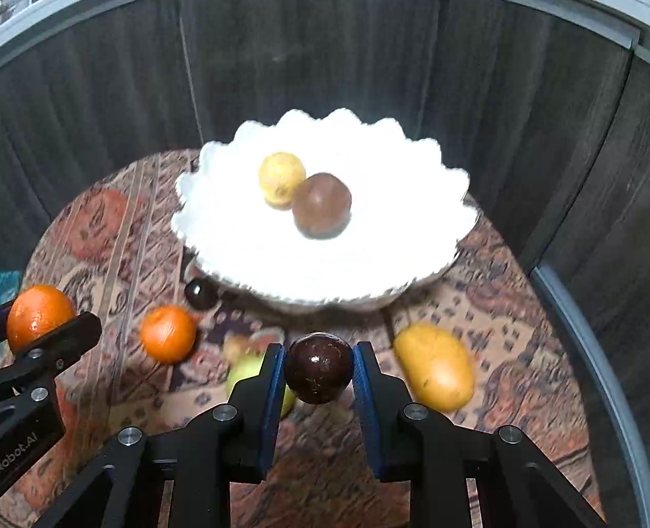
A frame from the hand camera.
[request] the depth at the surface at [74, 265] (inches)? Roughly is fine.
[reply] 11 in
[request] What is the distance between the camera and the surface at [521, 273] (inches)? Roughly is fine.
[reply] 12 in
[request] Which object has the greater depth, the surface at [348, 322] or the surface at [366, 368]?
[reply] the surface at [348, 322]
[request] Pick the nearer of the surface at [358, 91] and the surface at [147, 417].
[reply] the surface at [147, 417]
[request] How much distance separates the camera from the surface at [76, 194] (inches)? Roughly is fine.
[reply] 20 in
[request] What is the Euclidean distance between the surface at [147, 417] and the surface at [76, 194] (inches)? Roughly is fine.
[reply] 22 in
